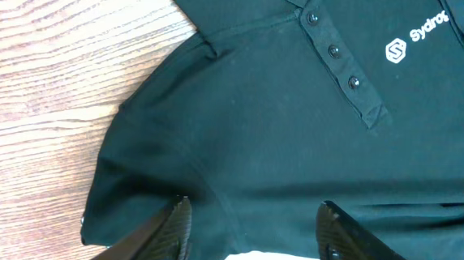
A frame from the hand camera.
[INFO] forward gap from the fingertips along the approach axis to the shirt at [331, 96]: 18 centimetres
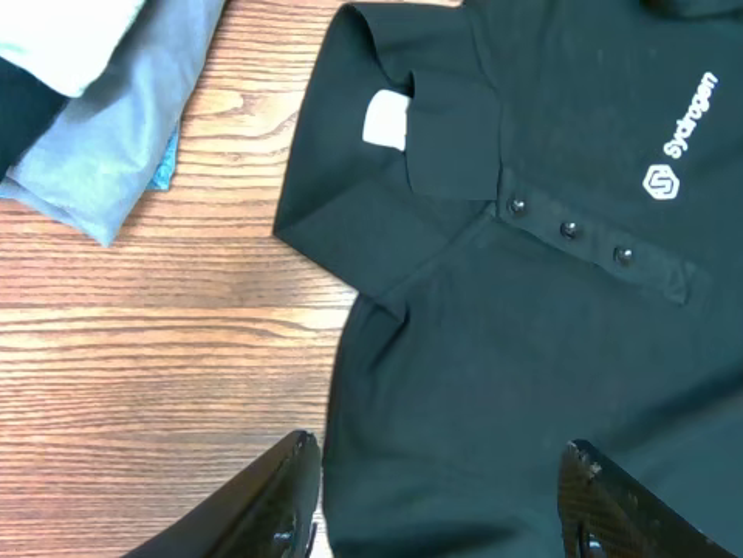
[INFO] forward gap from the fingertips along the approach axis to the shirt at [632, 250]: 20 centimetres
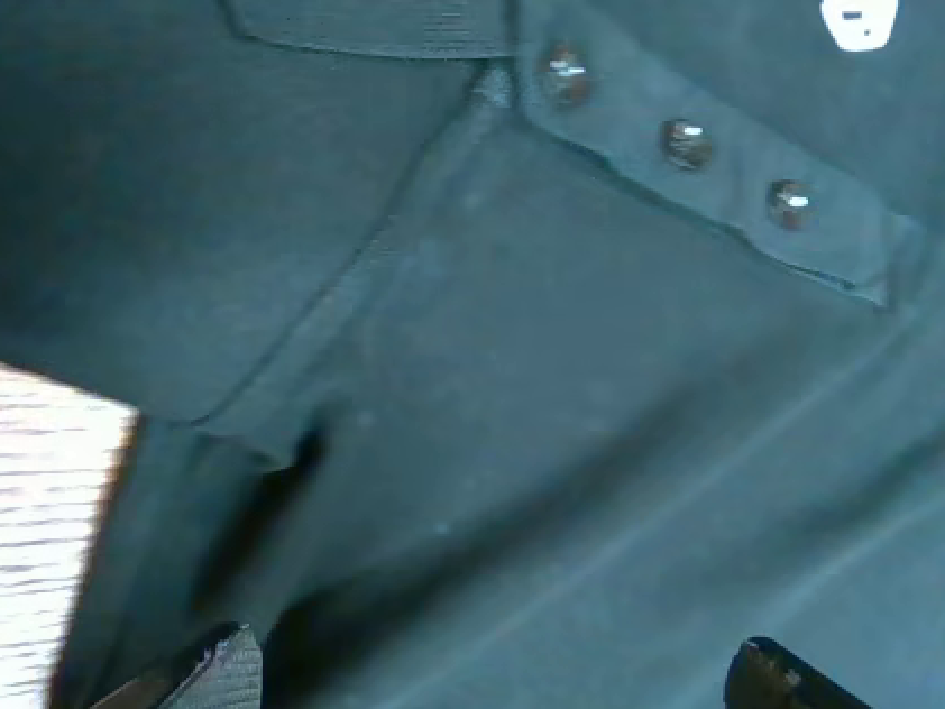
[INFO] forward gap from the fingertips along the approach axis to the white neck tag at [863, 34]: 15 centimetres
